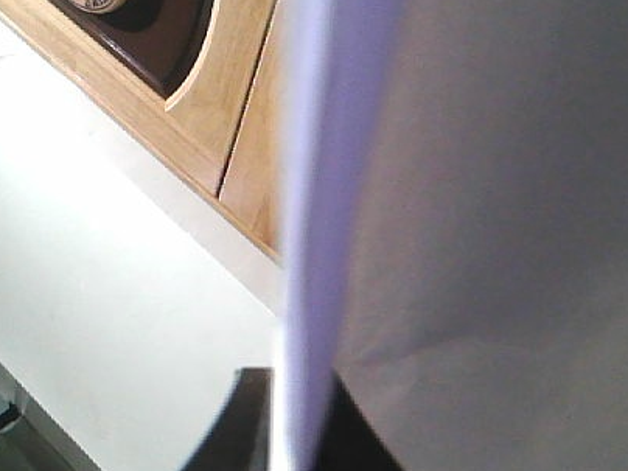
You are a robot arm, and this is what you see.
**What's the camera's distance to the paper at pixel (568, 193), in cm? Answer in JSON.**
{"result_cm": 23.8}

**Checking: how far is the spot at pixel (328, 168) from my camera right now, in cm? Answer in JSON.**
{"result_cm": 24.4}

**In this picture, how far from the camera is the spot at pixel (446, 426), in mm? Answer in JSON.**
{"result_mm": 314}

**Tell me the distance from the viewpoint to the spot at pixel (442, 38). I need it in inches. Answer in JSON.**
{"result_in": 10.1}

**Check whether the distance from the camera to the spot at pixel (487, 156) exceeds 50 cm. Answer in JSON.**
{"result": false}

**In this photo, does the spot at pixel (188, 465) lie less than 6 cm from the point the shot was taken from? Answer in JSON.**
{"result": false}

